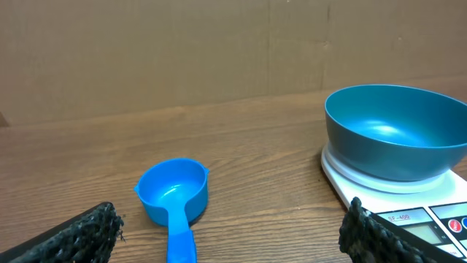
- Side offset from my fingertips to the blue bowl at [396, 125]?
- The horizontal offset in the image from the tool tip to the blue bowl at [396, 125] is 244 mm to the right.
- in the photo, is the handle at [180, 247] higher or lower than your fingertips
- In the photo, the handle at [180, 247] appears lower than the fingertips.
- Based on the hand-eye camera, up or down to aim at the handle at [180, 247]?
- In the wrist camera frame, the gripper points at the handle at [180, 247] by going down.
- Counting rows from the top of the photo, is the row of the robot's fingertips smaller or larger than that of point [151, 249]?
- The row number is smaller for the robot's fingertips.
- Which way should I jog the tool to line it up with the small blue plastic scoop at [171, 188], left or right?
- For alignment with the small blue plastic scoop at [171, 188], the direction of travel is left.
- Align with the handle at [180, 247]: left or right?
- Measured against the claw, the handle at [180, 247] lies left.
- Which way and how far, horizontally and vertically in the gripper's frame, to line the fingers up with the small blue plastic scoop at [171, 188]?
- To line the gripper up with the small blue plastic scoop at [171, 188] in its own frame, it should move 88 mm to the left and 144 mm down.
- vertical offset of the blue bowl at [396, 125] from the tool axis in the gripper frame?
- The TCP, moving up or down in the gripper's own frame to center on the blue bowl at [396, 125], needs to go 74 mm down.
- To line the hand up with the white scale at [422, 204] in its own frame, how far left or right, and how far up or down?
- Aligning the claw with the white scale at [422, 204] in the tool frame takes 212 mm to the right and 117 mm down.
